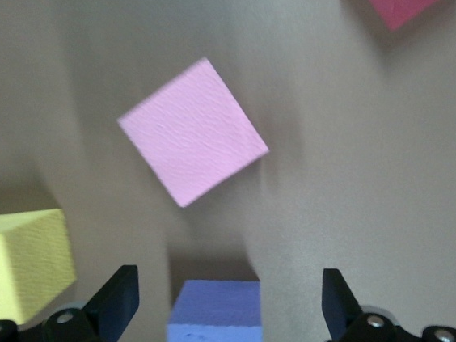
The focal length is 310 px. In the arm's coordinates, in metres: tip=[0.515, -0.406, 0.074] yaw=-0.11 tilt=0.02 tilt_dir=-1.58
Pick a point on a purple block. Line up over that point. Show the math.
Purple block: at (214, 322)
Spot straight below the gripper: (237, 234)
Offset right in the picture: about -0.013 m
Offset up in the picture: about -0.039 m
Picture right, in the arm's axes = (cos(yaw), sin(yaw)) = (cos(-0.11), sin(-0.11)) = (0.994, -0.110)
Picture up, in the arm's axes = (-sin(yaw), cos(yaw)) = (0.110, 0.994)
Move = offset right * picture right + offset up * picture up = -0.013 * (0.994, -0.110) + (-0.039) * (0.110, 0.994) = (-0.017, -0.037) m
Target = tip + move = (0.515, -0.406) + (-0.017, -0.037) = (0.498, -0.443) m
Length of the move = sqrt((-0.017)^2 + (-0.037)^2) = 0.041 m
Lined up before the move (within 0.02 m)? 0.041 >= 0.02, so no
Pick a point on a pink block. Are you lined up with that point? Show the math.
Pink block: at (192, 130)
Spot straight below the gripper: (237, 234)
Offset right in the picture: about -0.020 m
Offset up in the picture: about 0.080 m
Picture right, in the arm's axes = (cos(yaw), sin(yaw)) = (cos(-0.11), sin(-0.11)) = (0.994, -0.110)
Picture up, in the arm's axes = (-sin(yaw), cos(yaw)) = (0.110, 0.994)
Move = offset right * picture right + offset up * picture up = -0.020 * (0.994, -0.110) + 0.080 * (0.110, 0.994) = (-0.011, 0.082) m
Target = tip + move = (0.515, -0.406) + (-0.011, 0.082) = (0.504, -0.324) m
Length of the move = sqrt((-0.011)^2 + 0.082^2) = 0.083 m
Lined up (within 0.02 m)? 0.083 >= 0.02, so no
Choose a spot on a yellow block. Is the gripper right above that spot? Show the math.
Yellow block: at (31, 263)
Spot straight below the gripper: (237, 234)
Offset right in the picture: about -0.133 m
Offset up in the picture: about -0.004 m
Picture right, in the arm's axes = (cos(yaw), sin(yaw)) = (cos(-0.11), sin(-0.11)) = (0.994, -0.110)
Picture up, in the arm's axes = (-sin(yaw), cos(yaw)) = (0.110, 0.994)
Move = offset right * picture right + offset up * picture up = -0.133 * (0.994, -0.110) + (-0.004) * (0.110, 0.994) = (-0.133, 0.011) m
Target = tip + move = (0.515, -0.406) + (-0.133, 0.011) = (0.382, -0.395) m
Length of the move = sqrt((-0.133)^2 + 0.011^2) = 0.133 m
Lined up (within 0.02 m)? 0.133 >= 0.02, so no
